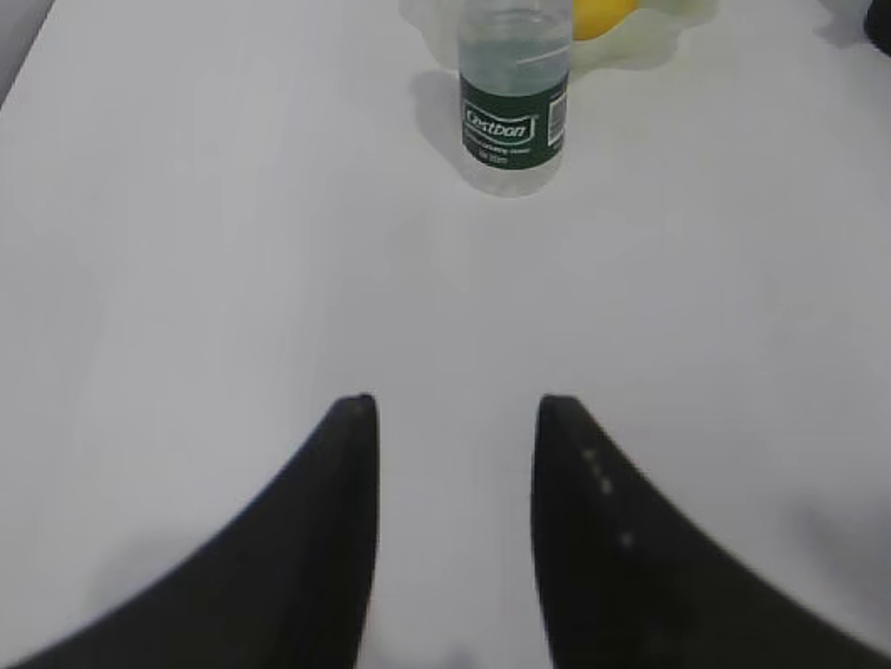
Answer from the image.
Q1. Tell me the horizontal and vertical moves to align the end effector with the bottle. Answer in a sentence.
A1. That's 3.4 centimetres right and 2.3 centimetres up.

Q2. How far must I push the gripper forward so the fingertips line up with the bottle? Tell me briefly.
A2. 30.4 centimetres more.

